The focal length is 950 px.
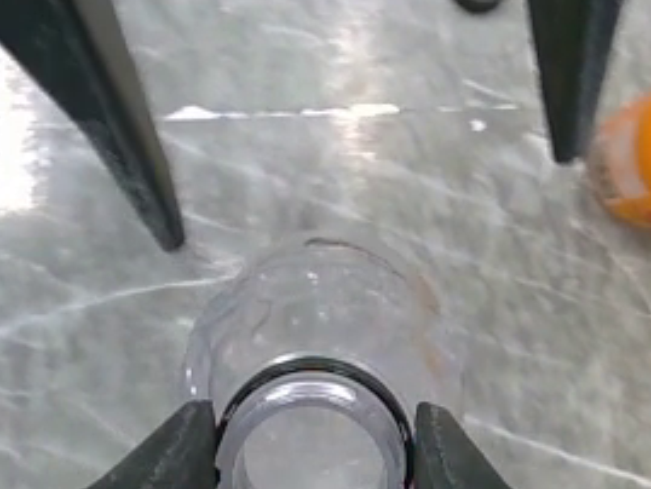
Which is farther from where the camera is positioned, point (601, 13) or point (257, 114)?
point (257, 114)

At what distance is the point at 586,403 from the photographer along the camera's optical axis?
0.471m

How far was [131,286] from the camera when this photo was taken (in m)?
0.456

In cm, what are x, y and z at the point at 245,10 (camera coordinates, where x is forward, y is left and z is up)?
(47.0, 3.8, 11.2)

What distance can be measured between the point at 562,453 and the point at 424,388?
0.325 metres

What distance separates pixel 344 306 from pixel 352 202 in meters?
0.297

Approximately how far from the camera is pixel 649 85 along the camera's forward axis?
1.595 feet

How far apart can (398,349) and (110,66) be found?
0.073 m

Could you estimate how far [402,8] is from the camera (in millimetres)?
477

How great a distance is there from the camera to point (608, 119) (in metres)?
0.481

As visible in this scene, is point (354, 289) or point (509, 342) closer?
point (354, 289)

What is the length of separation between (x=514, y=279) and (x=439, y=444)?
0.361m

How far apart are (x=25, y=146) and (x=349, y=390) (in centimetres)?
35.2

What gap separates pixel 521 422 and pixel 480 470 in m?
0.372

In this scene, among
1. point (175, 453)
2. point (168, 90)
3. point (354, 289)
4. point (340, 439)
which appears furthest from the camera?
point (168, 90)

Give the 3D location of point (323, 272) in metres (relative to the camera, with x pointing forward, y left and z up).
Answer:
(0.182, 0.000, -0.005)

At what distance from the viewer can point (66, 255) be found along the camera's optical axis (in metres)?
0.454

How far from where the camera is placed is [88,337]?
45.2 centimetres

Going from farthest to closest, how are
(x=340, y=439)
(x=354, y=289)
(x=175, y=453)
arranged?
(x=354, y=289) → (x=340, y=439) → (x=175, y=453)

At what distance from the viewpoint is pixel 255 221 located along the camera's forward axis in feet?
1.519

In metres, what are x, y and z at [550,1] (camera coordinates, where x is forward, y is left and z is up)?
(0.198, -0.046, 0.050)

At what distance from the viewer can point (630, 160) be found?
0.428m

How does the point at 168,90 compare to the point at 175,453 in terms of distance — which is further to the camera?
the point at 168,90
